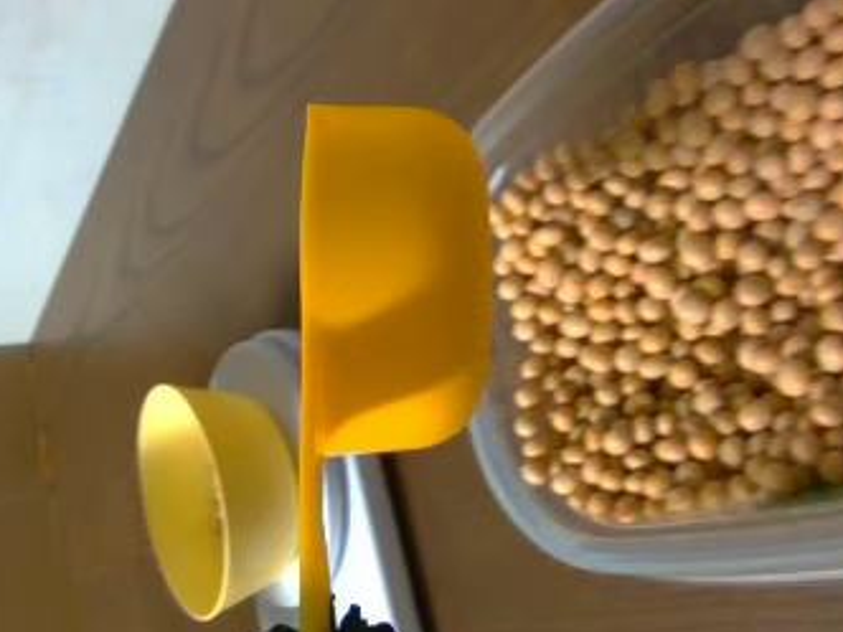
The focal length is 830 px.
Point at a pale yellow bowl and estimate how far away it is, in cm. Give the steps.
Position in the image: (212, 447)
Endpoints: (209, 392), (227, 607)
Size in pixels = sqrt((227 - 209)**2 + (607 - 392)**2) = 216 px
True size ~ 10.1 cm
Depth = focal length * true size / size in pixels = 830 * 10.1 / 216 = 38.8 cm
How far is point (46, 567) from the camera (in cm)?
113.3
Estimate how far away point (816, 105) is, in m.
0.162
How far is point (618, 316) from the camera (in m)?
0.198
